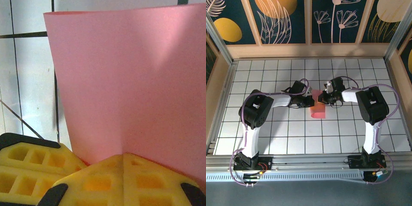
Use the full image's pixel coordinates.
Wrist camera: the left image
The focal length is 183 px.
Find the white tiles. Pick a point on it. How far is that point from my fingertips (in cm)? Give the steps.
Where the fingertips would meet: at (122, 164), depth ~ 9.3 cm
White tiles: at (27, 76), depth ~ 18.7 cm
Forward = object depth - fingertip depth = 18.7 - 9.3 = 9.4 cm
Right of the fingertips ~ -9.6 cm
Down from the fingertips ~ -5.5 cm
Total distance = sqrt(forward**2 + right**2 + down**2) = sqrt(9.4**2 + (-9.6)**2 + (-5.5)**2) = 14.5 cm
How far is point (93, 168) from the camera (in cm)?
7.5
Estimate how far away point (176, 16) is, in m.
0.060
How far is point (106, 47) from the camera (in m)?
0.089
